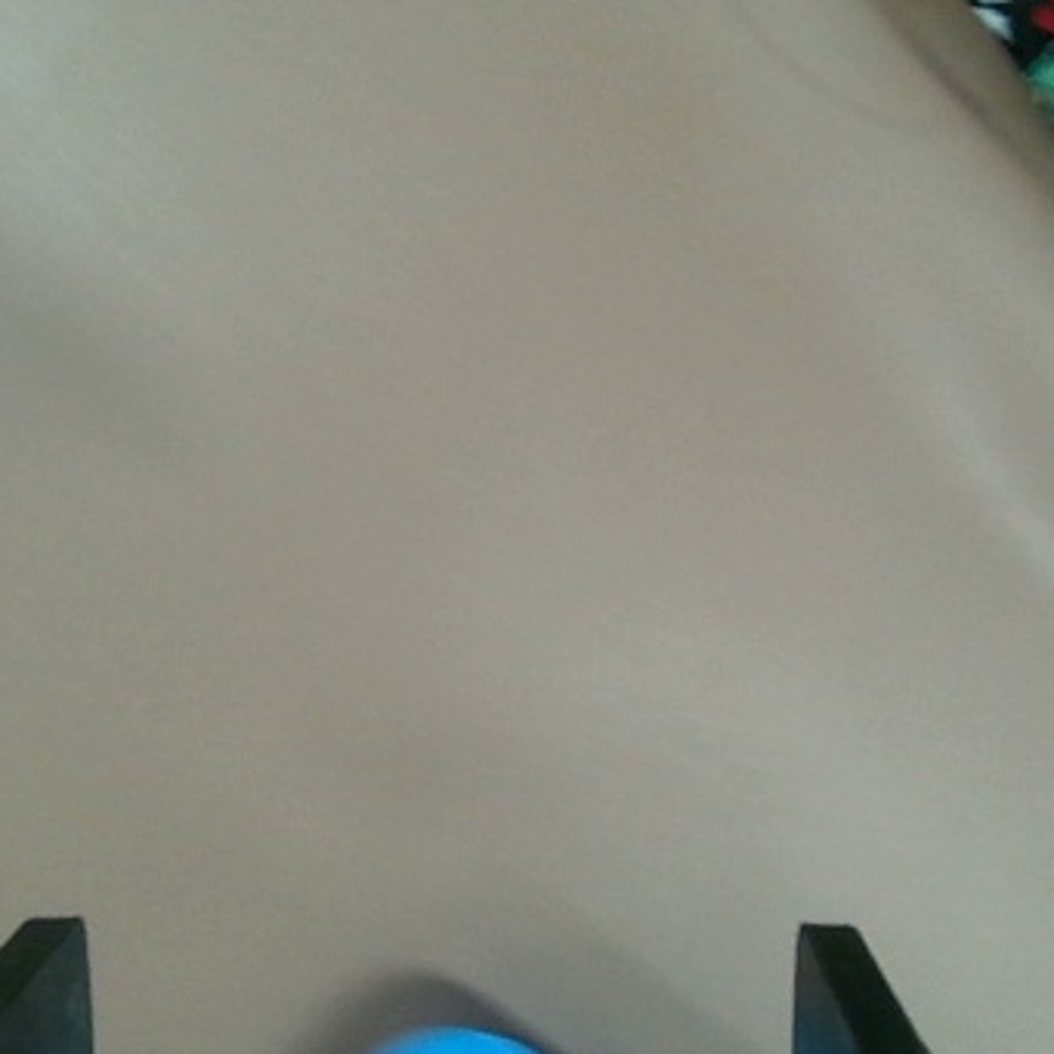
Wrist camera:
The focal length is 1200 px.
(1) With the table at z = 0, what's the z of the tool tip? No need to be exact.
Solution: ~26 cm
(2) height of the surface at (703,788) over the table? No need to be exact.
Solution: ~0 cm
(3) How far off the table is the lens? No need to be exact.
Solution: ~41 cm
